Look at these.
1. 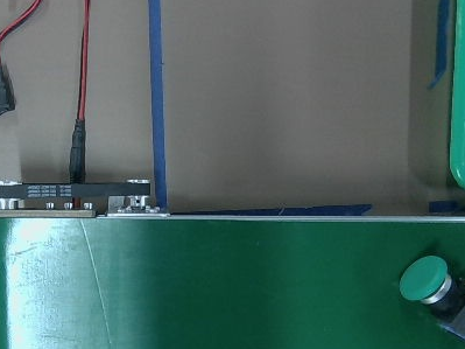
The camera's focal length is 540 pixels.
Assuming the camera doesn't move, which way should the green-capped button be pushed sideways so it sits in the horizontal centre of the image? left
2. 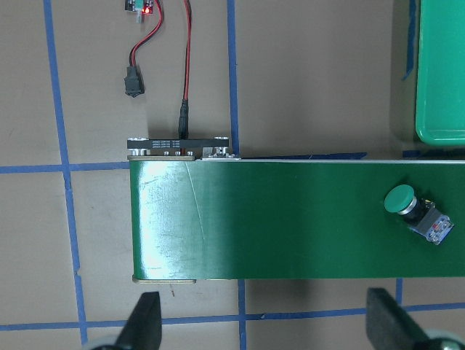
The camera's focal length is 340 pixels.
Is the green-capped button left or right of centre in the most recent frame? right
